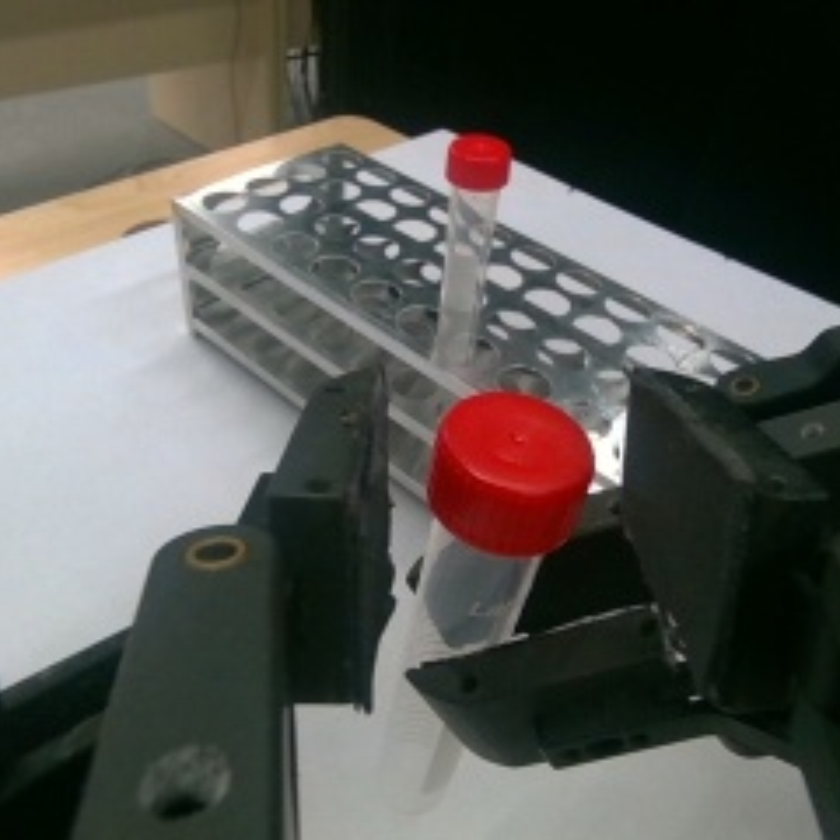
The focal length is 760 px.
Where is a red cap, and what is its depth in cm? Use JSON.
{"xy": [516, 456], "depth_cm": 10.0}
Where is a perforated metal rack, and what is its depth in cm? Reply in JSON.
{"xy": [309, 236], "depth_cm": 31.5}
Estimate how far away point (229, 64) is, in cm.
165.8
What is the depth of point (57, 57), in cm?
141.0
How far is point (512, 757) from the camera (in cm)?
11.5
